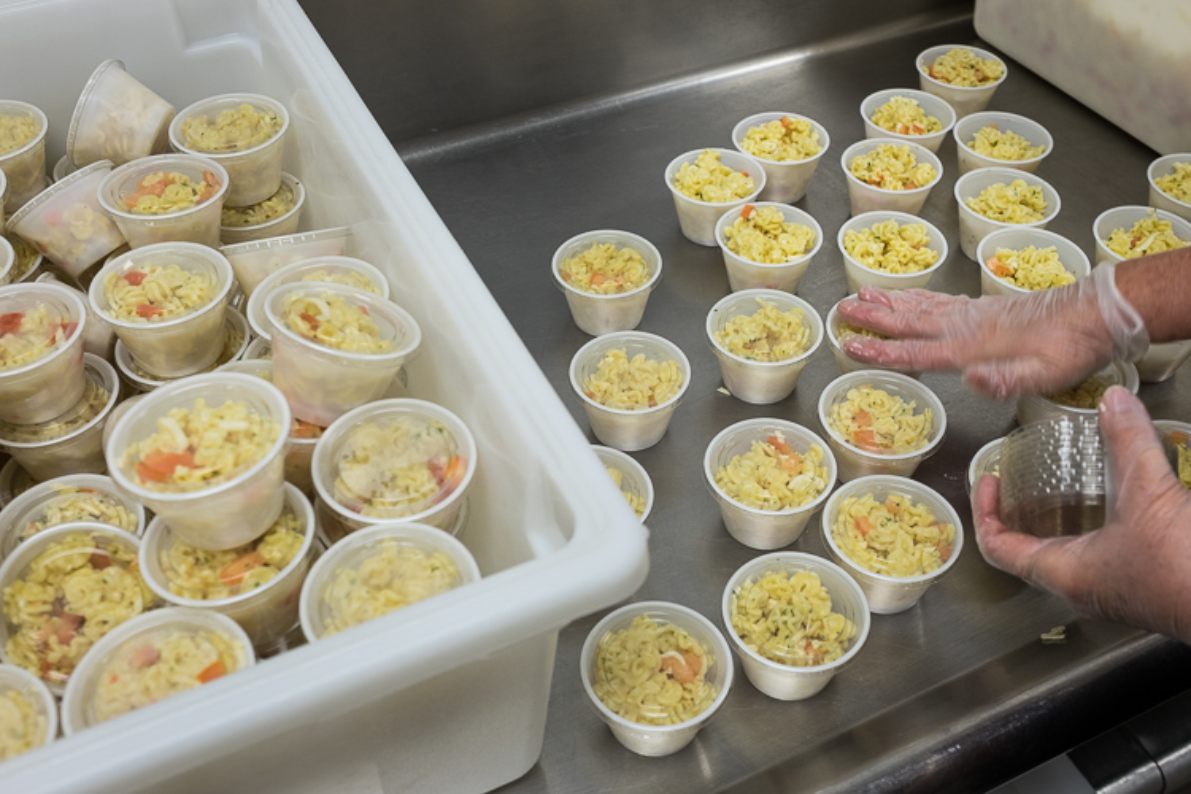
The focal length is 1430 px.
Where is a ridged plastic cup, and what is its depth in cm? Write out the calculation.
Position in the image: (226, 497)
Edges: (162, 386), (254, 539)
Size in pixels = sqrt((254 - 162)^2 + (539 - 386)^2) = 179 px
True size ≈ 7.3 cm
Distance = focal length * true size / size in pixels = 1430 * 7.3 / 179 = 58.3 cm
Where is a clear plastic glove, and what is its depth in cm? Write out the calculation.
Position in the image: (1001, 334)
Edges: (845, 340), (1147, 334)
Size in pixels = sqrt((1147 - 845)^2 + (340 - 334)^2) = 302 px
True size ≈ 16.9 cm
Distance = focal length * true size / size in pixels = 1430 * 16.9 / 302 = 80.0 cm
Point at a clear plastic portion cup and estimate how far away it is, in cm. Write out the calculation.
Position in the image: (129, 659)
Edges: (62, 702), (234, 621)
Size in pixels = sqrt((234 - 62)^2 + (702 - 621)^2) = 190 px
True size ≈ 7.5 cm
Distance = focal length * true size / size in pixels = 1430 * 7.5 / 190 = 56.4 cm
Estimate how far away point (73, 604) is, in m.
0.597
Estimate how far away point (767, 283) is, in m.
0.952
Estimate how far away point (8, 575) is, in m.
0.603
